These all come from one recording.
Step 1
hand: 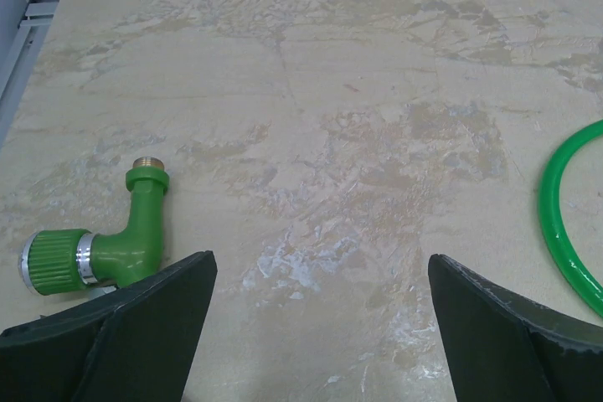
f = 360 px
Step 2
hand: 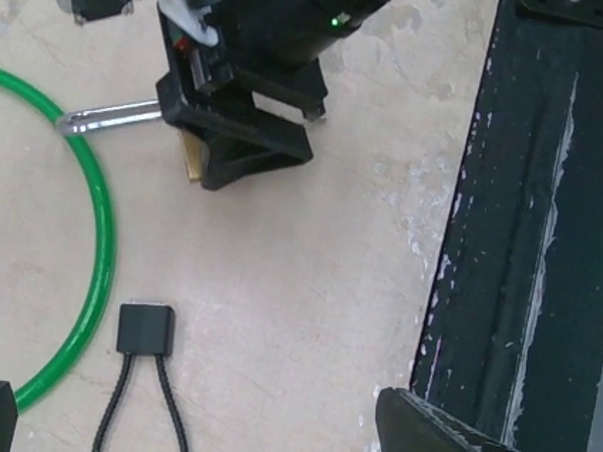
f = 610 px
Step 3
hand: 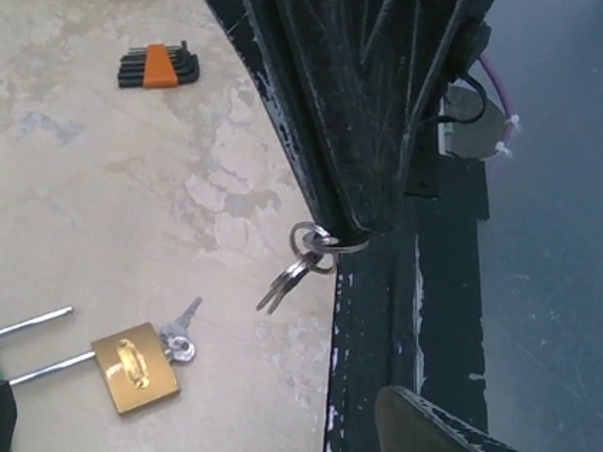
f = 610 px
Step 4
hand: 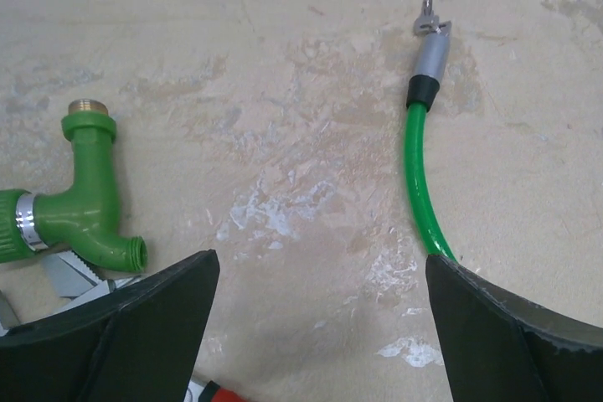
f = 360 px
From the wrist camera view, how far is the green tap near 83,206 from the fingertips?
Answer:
approximately 5.4 in
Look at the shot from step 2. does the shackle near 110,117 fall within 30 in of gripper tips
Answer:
yes
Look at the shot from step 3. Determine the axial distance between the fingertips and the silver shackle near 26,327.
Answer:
approximately 8.0 in
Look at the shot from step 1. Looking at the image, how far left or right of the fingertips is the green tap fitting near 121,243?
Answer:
left by 4.8 in
